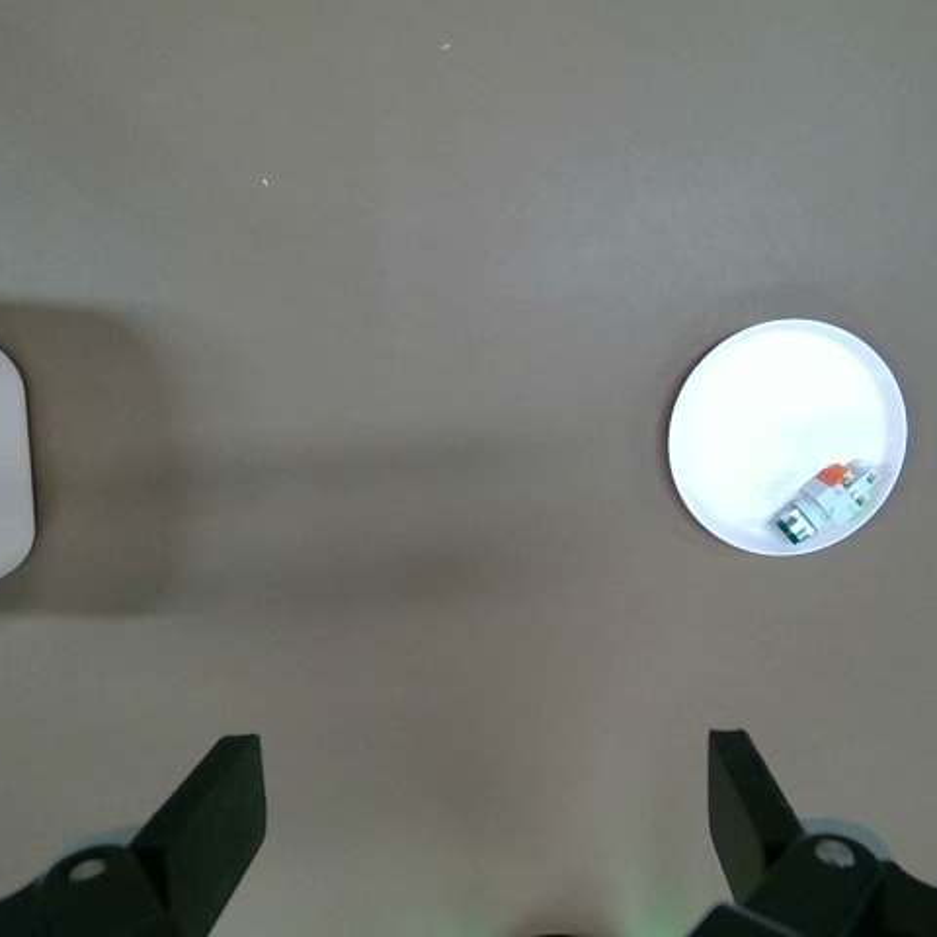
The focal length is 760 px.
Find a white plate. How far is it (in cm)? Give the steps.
Pixel: (793, 395)
Edges: (668, 438), (906, 438)
Apparent size = 906 - 668 = 238 px
Physical size: about 18.5 cm
Depth = focal length * physical size / apparent size = 760 * 18.5 / 238 = 59.1 cm
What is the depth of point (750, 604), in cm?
62.6
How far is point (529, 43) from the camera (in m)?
0.547
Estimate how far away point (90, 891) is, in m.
0.099
